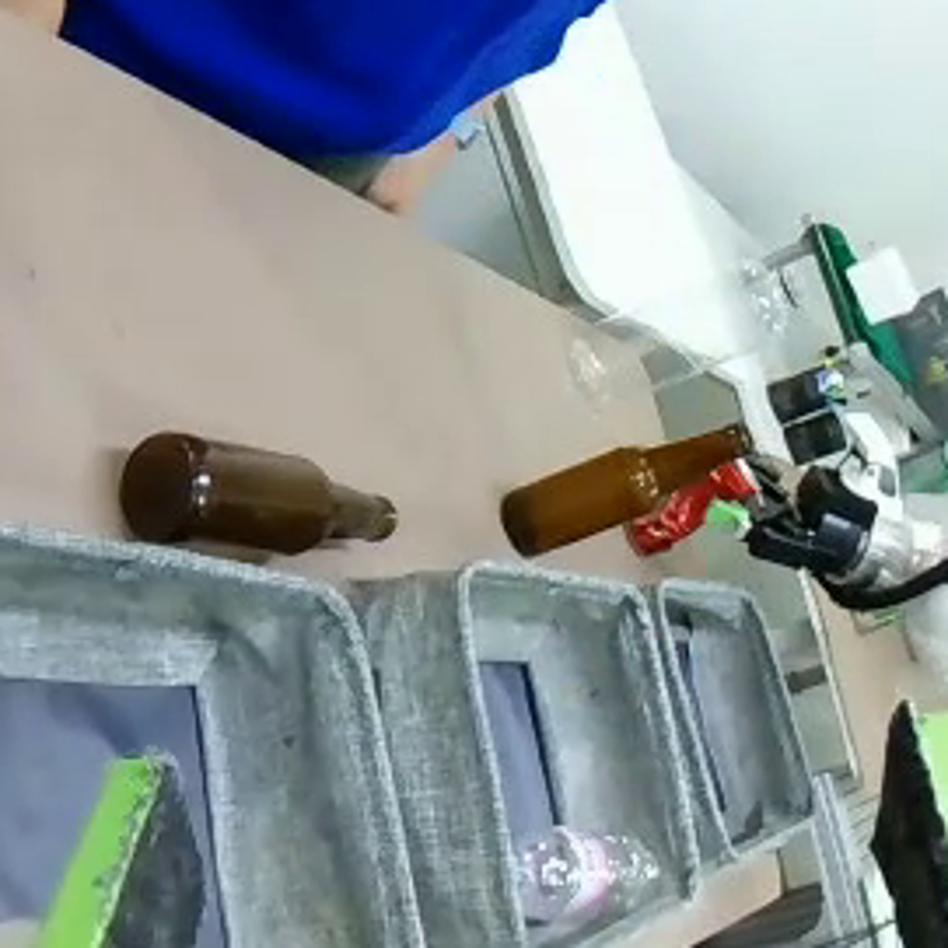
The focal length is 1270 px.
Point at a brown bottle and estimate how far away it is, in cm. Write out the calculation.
Location: (187, 487)
Opposite edges: (255, 546), (263, 451)
Span in the image = √((263 - 255)² + (546 - 451)²) = 95 px
Actual span ≈ 4.7 cm
Distance = focal length × actual span / span in the image = 1270 × 4.7 / 95 = 62.8 cm
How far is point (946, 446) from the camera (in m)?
2.619
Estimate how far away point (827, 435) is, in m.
2.155
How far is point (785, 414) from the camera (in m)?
2.186
